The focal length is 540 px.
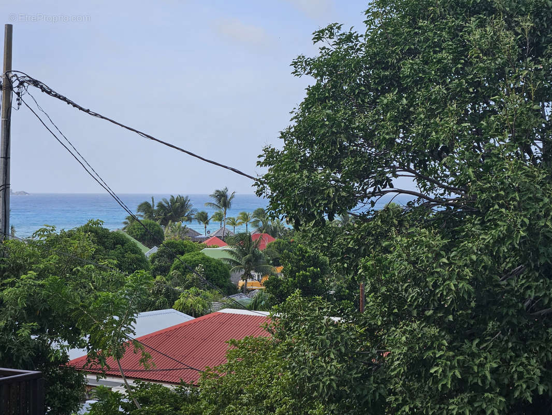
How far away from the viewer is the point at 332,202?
900 cm

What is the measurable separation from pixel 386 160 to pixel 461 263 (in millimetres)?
3437

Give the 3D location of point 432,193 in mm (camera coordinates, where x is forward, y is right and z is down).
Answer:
(10453, 3055, -278)

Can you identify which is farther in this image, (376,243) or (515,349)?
(376,243)

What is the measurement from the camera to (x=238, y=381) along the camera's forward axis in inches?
415

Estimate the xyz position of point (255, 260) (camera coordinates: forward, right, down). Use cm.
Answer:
(4516, -177, 443)

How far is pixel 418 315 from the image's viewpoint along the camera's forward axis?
7535 mm

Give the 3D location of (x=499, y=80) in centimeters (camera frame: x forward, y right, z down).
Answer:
(866, 361, -204)

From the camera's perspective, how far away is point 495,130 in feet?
25.4

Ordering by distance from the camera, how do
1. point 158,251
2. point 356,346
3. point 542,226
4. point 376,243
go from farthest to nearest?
point 158,251
point 376,243
point 356,346
point 542,226

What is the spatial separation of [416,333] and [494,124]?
10.5 feet

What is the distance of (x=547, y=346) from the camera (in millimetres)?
6844

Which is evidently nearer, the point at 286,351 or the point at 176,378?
the point at 286,351

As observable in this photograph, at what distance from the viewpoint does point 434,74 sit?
9.12 metres

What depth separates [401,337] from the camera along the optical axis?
6.95 m

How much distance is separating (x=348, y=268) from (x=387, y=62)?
13.4ft

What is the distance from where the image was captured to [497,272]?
7.35 m

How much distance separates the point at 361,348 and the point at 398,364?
1244 mm

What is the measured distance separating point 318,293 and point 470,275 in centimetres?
2310

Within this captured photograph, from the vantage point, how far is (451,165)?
771cm

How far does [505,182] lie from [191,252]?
44095mm

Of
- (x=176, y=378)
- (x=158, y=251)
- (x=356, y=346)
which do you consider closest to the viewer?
(x=356, y=346)

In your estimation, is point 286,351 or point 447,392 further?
point 286,351
